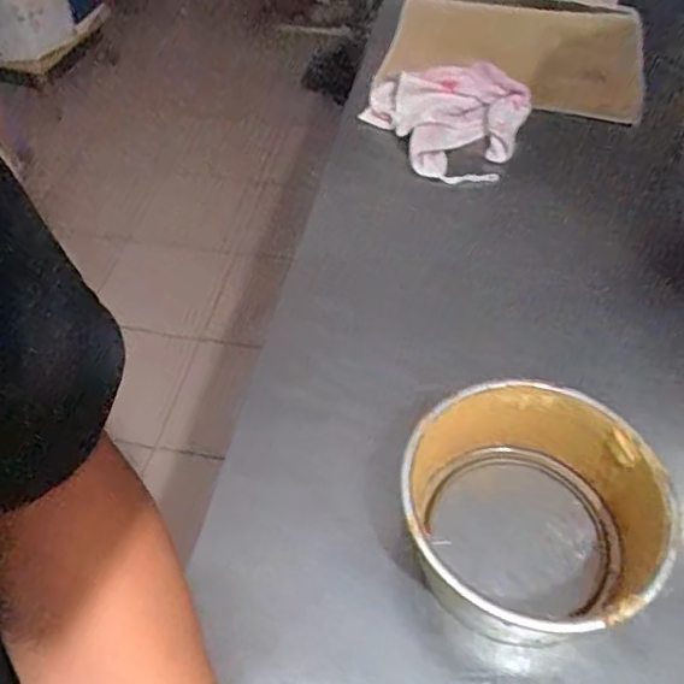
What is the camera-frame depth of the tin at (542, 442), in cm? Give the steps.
Opposite edges: (402, 510), (680, 510)
Actual span across the view ~ 17.7 cm
Span in pixels = 680 - 402 = 278 px
Focal length ~ 700 px
Depth = focal length * actual span / span in pixels = 700 * 17.7 / 278 = 44.6 cm
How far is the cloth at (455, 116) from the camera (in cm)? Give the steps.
Opposite edges: (358, 115), (529, 114)
Actual span across the view ~ 17.6 cm
Span in pixels = sqrt((529 - 358)**2 + (115 - 114)**2) = 171 px
Depth = focal length * actual span / span in pixels = 700 * 17.6 / 171 = 72.0 cm
